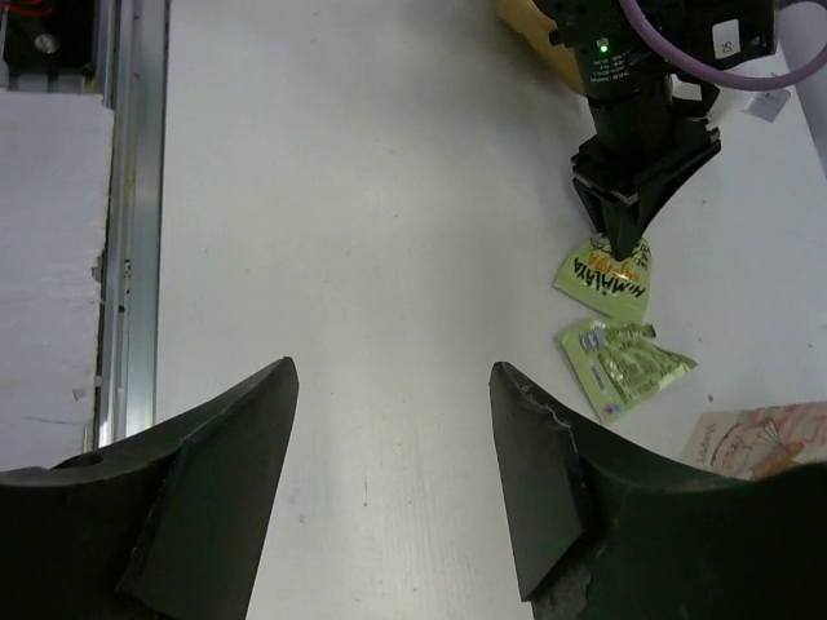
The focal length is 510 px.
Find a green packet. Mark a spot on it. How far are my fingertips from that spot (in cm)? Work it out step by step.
Where the fingertips would meet: at (392, 374), depth: about 14.9 cm
Green packet: at (622, 368), depth: about 45.3 cm
Forward = object depth - fingertip depth = 45.3 - 14.9 = 30.4 cm
Right of the fingertips: about 19.3 cm
Down from the fingertips: about 2.9 cm
Distance = sqrt(forward^2 + right^2 + down^2) = sqrt(30.4^2 + 19.3^2 + 2.9^2) = 36.1 cm
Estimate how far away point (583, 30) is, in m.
0.318
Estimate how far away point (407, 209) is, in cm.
46.8
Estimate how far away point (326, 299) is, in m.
0.431
